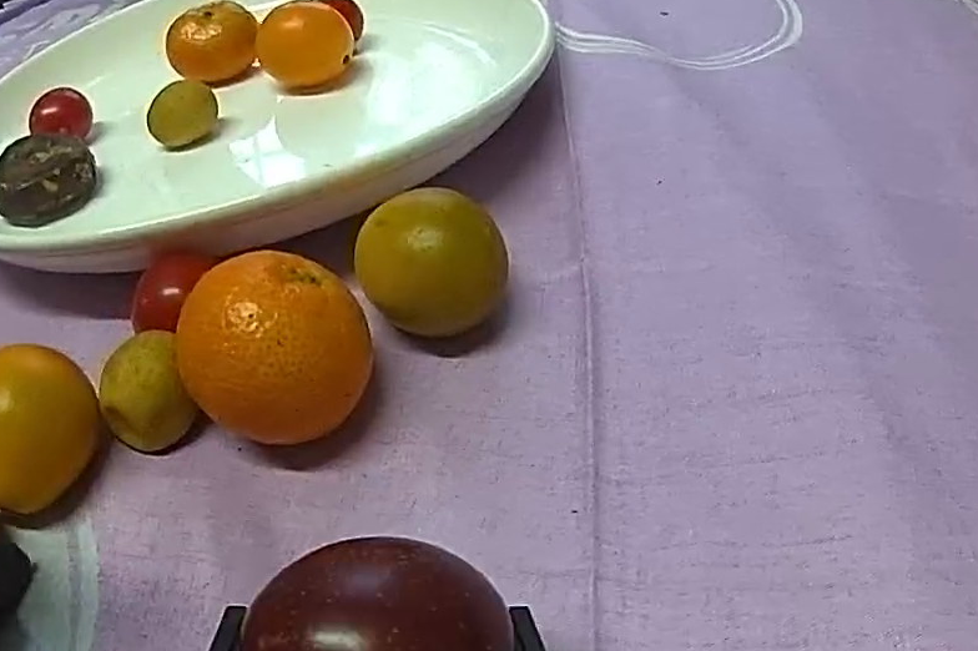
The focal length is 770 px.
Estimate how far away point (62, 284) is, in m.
0.245
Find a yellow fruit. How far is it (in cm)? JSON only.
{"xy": [427, 251], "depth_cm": 17.8}
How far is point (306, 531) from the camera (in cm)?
16.8
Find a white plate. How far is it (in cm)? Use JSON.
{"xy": [454, 43], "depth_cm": 29.7}
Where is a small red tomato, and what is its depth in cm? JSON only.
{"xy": [171, 273], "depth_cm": 19.6}
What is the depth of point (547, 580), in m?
0.149
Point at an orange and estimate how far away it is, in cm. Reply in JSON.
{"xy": [275, 353], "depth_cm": 15.9}
